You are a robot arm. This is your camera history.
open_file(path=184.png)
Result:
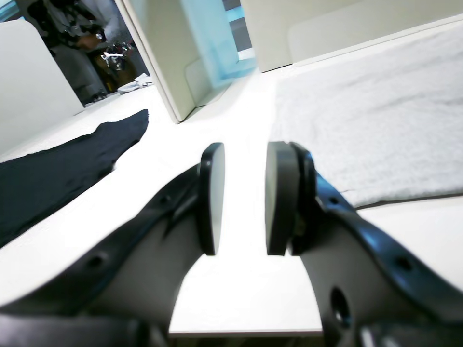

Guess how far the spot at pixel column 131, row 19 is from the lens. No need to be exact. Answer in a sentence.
It's roughly 44 cm from the lens.
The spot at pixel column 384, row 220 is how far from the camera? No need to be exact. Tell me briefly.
Estimated at 19 cm.
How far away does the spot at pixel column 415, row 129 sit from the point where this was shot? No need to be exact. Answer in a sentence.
It's about 25 cm away.
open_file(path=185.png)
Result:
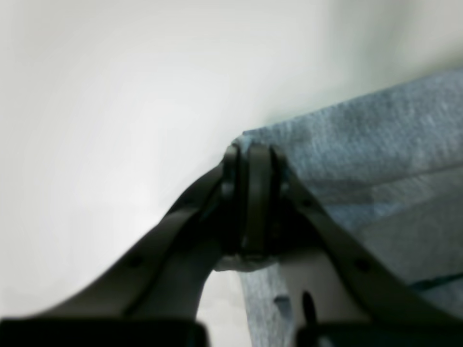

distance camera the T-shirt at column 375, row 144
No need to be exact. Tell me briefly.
About 13 cm from the camera.
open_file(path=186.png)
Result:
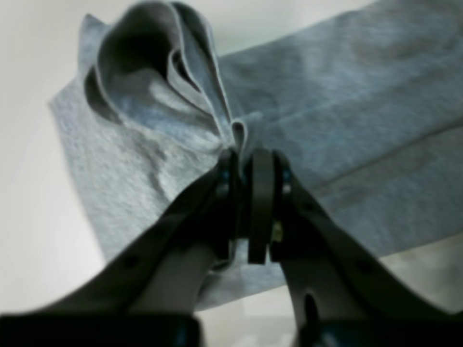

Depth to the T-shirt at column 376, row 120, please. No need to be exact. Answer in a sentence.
That's 15 cm.
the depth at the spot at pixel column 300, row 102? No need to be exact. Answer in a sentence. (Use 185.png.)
I'd say 17 cm.
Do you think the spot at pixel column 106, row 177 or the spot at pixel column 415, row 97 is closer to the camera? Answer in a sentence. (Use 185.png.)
The spot at pixel column 415, row 97 is in front.
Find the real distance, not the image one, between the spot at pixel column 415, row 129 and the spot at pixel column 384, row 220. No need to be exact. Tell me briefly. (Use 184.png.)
~12 cm
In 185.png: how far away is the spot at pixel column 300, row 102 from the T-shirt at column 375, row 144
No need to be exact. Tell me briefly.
Somewhere around 5 cm.
